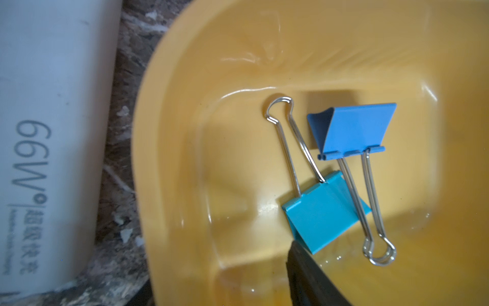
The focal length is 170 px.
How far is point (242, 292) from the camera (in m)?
0.122
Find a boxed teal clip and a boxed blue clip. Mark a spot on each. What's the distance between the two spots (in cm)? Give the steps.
Boxed teal clip: pixel (322, 212), depth ≈ 12.0 cm
Boxed blue clip: pixel (354, 127), depth ≈ 11.1 cm
Difference across the image ≈ 5.7 cm
Depth difference = 12.0 - 11.1 = 0.9 cm
Total distance = sqrt(difference across the image^2 + depth difference^2) = sqrt(5.7^2 + 0.9^2) = 5.8 cm
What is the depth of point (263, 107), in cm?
11.4
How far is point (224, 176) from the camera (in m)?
0.111
